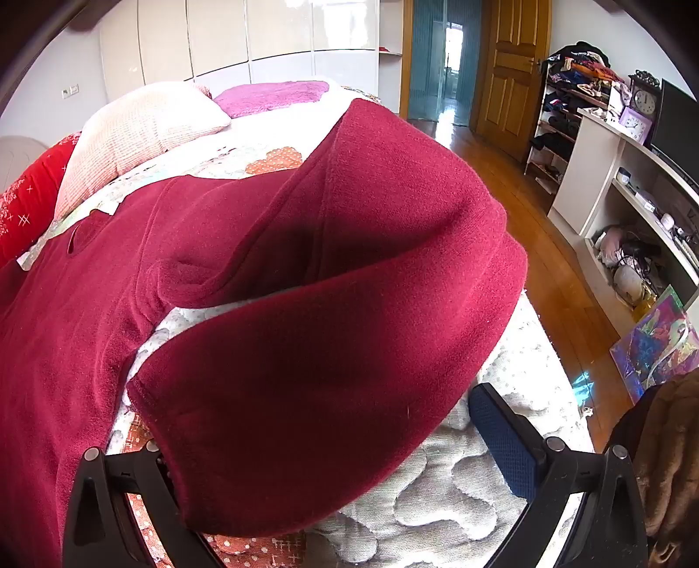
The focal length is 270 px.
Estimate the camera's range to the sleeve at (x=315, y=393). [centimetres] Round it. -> I'd say 8 centimetres.
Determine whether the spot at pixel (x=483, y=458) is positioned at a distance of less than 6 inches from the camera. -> Yes.
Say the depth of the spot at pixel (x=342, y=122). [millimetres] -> 83 millimetres or so.
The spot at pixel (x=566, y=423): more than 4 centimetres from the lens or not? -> Yes.
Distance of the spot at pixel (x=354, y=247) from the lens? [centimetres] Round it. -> It's 9 centimetres away.
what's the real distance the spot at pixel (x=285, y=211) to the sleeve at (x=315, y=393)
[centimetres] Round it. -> About 7 centimetres.
